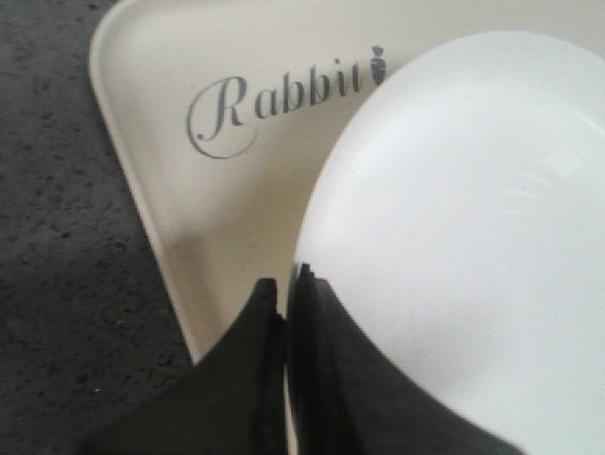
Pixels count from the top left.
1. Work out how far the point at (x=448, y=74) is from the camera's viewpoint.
6 inches.
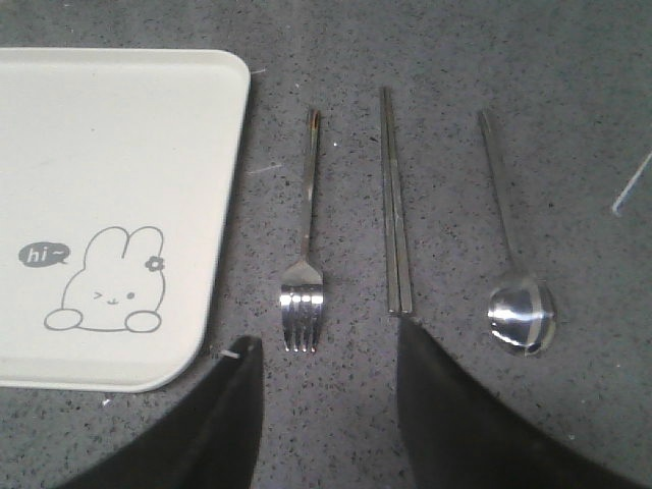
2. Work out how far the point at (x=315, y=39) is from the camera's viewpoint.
17 inches.
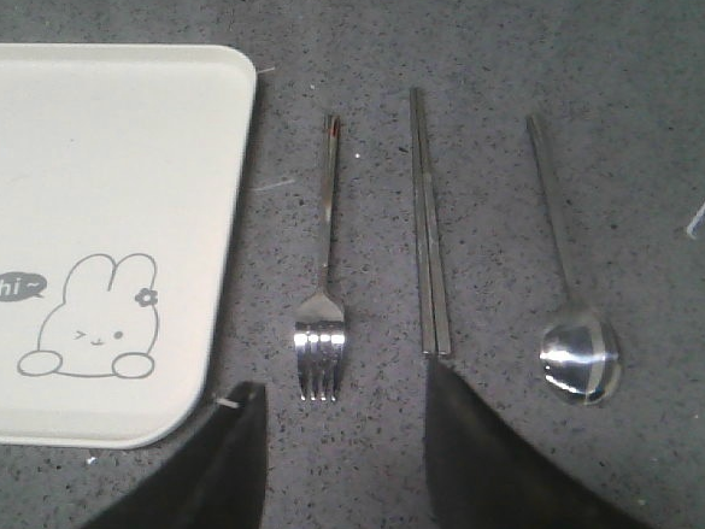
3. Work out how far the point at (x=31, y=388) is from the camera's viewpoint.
11 inches.
